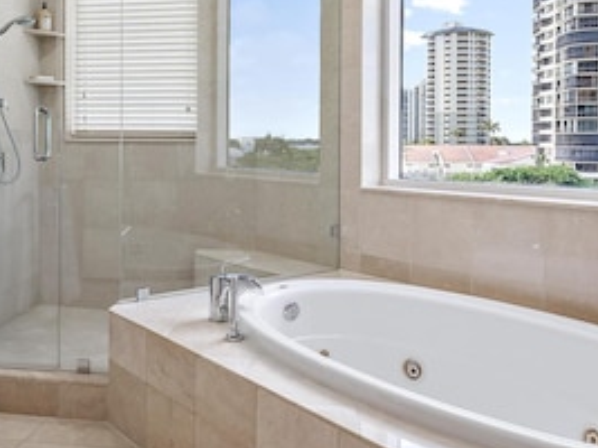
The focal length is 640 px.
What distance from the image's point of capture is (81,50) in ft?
8.53

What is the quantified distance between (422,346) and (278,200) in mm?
913

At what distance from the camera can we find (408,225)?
2839 mm

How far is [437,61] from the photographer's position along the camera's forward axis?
2.86 meters

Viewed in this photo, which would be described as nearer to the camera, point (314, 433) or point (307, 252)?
point (314, 433)

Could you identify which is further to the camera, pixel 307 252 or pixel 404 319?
pixel 307 252

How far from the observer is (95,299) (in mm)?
2697

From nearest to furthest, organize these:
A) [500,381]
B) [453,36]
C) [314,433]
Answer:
[314,433] → [500,381] → [453,36]

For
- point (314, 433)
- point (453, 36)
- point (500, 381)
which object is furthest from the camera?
point (453, 36)

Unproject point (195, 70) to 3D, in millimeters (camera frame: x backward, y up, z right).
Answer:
(-2749, 683, -461)

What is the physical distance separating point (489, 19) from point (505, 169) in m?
0.62

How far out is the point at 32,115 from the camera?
2.65 meters

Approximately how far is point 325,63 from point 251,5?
1.50 feet

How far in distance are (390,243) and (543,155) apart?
0.71 meters

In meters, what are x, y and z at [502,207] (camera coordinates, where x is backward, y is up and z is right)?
(-2.52, 0.08, 0.74)

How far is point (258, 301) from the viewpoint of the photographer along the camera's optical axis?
2371 millimetres

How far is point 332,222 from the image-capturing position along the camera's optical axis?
10.2 feet

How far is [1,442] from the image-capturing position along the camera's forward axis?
2.22 m

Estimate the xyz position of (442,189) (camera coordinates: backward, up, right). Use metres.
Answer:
(-2.84, 0.16, 0.59)

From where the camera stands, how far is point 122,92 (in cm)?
264

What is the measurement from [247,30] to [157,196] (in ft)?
2.81

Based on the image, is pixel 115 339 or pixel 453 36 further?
pixel 453 36

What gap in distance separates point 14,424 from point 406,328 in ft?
4.93
